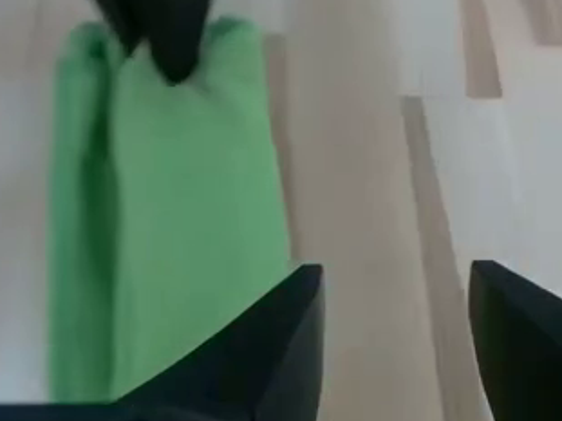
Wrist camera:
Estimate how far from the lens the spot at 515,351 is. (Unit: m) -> It's about 0.081 m away.
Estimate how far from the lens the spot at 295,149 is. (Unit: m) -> It's about 0.214 m away.
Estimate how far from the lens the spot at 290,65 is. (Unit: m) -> It's about 0.224 m away.
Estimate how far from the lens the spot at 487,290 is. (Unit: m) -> It's about 0.091 m away.
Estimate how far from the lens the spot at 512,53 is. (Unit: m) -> It's about 0.239 m away.
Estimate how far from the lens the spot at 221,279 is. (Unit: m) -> It's about 0.193 m away.
